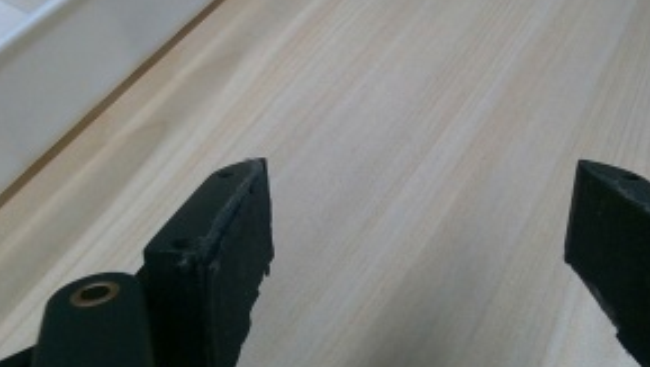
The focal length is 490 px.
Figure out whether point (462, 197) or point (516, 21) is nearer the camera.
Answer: point (462, 197)
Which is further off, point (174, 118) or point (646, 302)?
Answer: point (174, 118)
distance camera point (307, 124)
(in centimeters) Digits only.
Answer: 18.6
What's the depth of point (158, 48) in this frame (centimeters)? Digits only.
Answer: 20.2
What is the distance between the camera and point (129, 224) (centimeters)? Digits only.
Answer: 17.1
